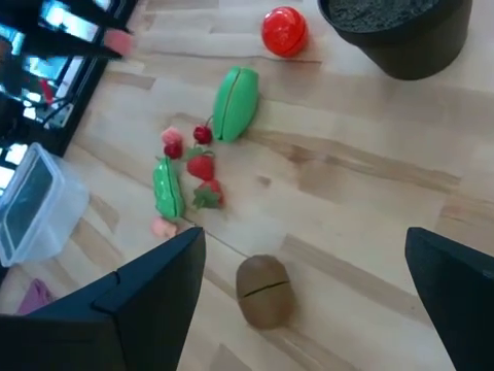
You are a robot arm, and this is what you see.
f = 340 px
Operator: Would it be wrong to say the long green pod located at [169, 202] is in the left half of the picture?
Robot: no
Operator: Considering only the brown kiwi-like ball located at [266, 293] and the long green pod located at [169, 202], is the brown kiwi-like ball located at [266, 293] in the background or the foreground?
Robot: the foreground
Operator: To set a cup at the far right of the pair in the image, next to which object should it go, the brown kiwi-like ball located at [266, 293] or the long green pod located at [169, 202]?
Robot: the brown kiwi-like ball
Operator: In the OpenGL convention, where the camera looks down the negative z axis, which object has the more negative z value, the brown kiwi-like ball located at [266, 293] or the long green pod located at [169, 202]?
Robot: the long green pod
